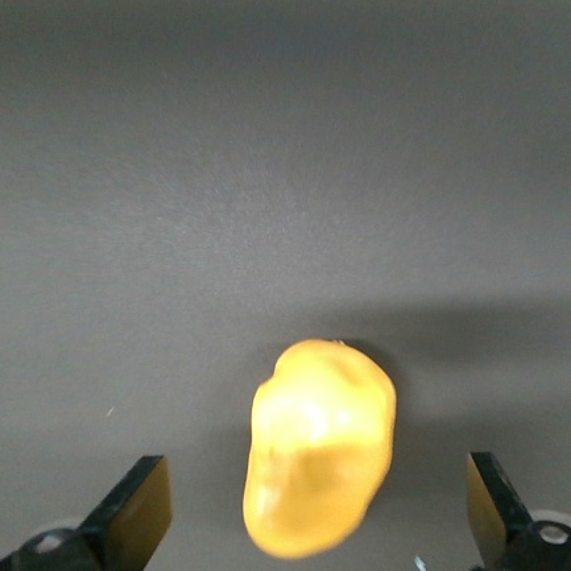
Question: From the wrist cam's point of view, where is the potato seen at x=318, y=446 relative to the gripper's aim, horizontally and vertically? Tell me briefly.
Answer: Approximately 0.1 in to the left and 0.0 in up.

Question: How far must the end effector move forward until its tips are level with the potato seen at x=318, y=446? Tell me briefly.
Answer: Roughly 1.4 in ahead of the tips.

